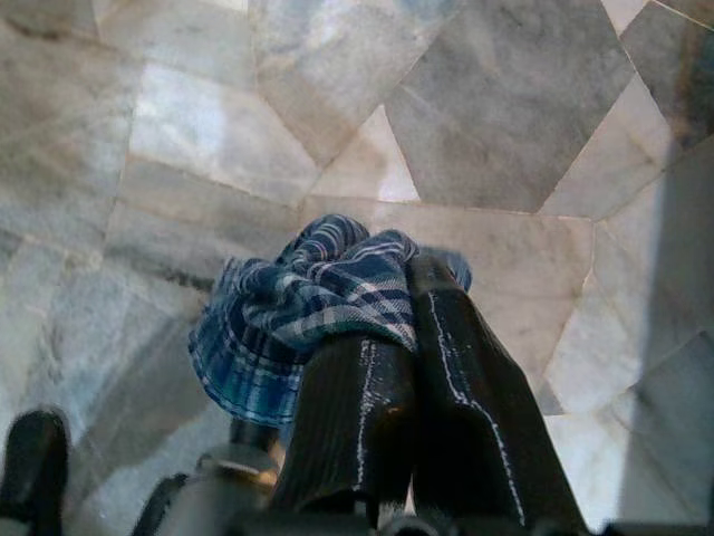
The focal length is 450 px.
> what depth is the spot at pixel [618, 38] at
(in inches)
about 32.0 in
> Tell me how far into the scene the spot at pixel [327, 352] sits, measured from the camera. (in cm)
about 6.5 cm
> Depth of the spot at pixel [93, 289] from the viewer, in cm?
about 63.3 cm
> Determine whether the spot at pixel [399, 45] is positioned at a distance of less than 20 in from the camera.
no
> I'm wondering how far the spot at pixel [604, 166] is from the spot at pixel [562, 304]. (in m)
about 0.252 m
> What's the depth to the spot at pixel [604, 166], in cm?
about 77.1 cm
